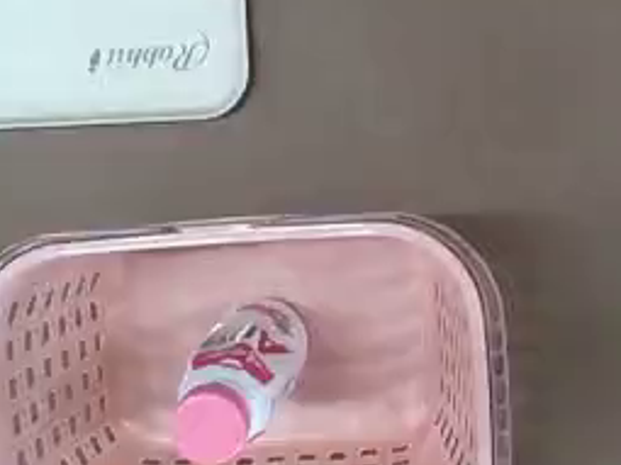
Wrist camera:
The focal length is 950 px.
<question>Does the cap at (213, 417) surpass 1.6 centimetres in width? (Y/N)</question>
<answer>Y</answer>
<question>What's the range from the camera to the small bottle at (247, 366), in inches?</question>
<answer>20 inches</answer>
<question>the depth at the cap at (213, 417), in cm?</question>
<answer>48 centimetres</answer>
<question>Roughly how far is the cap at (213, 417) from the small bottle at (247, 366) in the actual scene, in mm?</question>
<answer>48 millimetres</answer>
